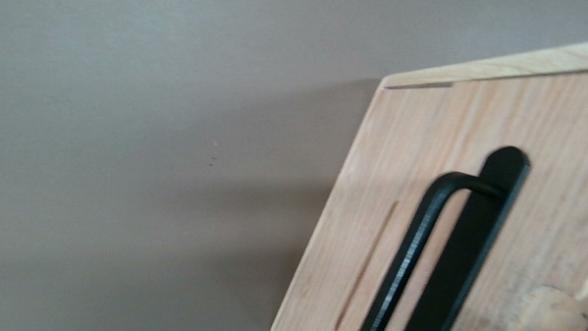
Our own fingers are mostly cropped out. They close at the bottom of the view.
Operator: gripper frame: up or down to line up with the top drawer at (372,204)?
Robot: up
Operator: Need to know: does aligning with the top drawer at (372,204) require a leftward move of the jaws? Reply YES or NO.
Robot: NO
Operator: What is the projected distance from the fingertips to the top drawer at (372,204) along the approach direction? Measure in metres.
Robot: 0.165 m
